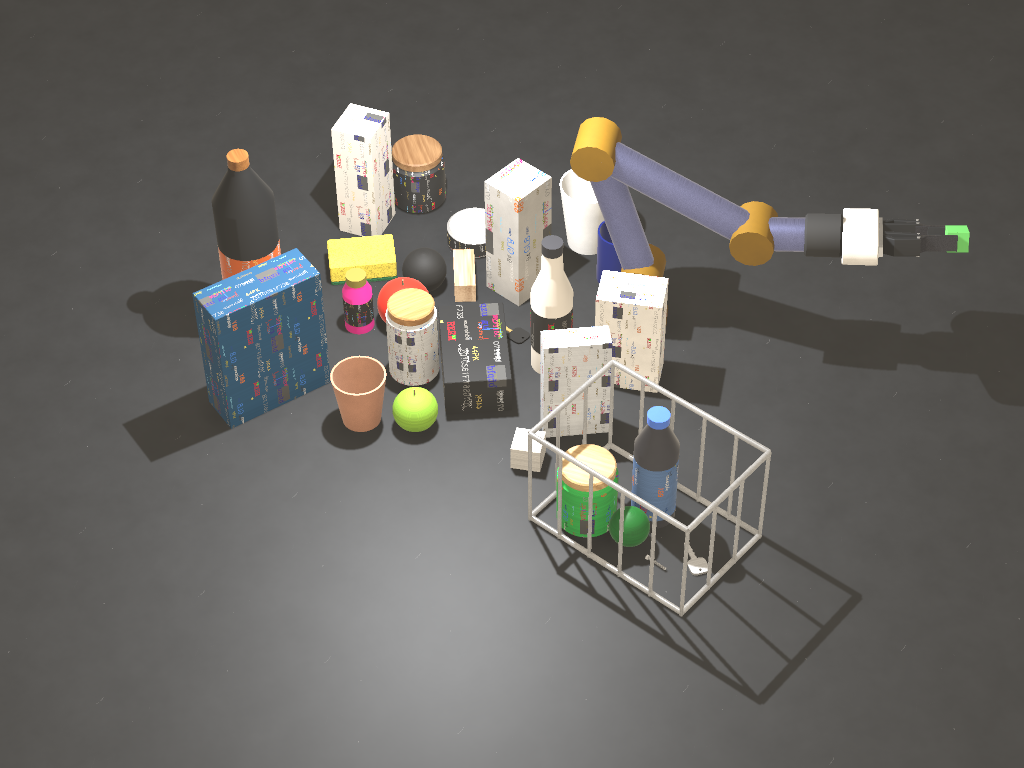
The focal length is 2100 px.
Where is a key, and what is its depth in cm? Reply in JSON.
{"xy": [696, 563], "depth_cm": 278.3}
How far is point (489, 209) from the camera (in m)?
3.056
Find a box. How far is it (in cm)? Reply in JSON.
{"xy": [475, 358], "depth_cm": 297.3}
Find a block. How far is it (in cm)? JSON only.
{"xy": [464, 275], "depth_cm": 314.1}
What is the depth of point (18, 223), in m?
3.283
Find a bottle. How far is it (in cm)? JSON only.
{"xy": [357, 302], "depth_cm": 305.6}
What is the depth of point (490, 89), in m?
3.515
